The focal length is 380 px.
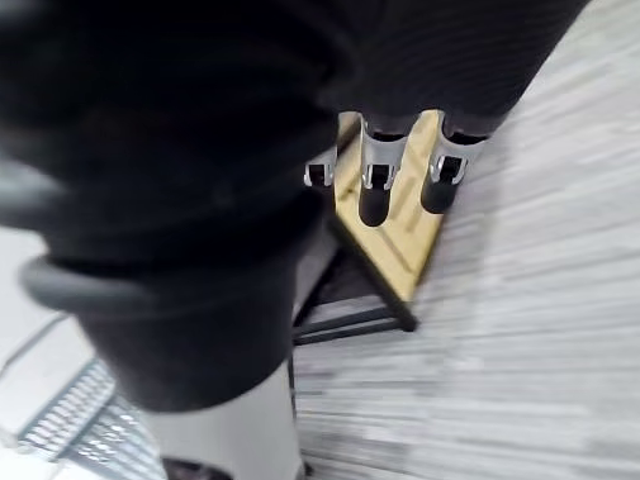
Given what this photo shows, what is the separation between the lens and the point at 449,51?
72 millimetres

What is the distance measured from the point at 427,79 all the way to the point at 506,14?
1.7 cm

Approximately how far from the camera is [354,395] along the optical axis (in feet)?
2.922

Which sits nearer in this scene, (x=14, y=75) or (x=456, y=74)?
(x=14, y=75)

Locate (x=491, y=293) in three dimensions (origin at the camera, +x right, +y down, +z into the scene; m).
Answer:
(0.393, 0.123, 0.884)

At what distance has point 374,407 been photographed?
83.8 centimetres

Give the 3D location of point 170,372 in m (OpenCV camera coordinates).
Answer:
(-0.038, 0.034, 0.095)

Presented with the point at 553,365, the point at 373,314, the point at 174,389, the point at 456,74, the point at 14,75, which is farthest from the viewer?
the point at 373,314

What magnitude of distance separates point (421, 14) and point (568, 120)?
1.374 metres

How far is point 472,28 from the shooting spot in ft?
0.221

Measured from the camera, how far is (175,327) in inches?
4.23

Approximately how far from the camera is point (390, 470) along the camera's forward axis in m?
0.710

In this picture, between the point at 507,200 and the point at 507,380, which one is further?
the point at 507,200

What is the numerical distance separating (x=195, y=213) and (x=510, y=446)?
734 mm

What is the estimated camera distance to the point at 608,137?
1.030 metres

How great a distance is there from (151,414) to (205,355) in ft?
0.129

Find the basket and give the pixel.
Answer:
(70, 418)

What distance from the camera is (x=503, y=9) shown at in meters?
0.064
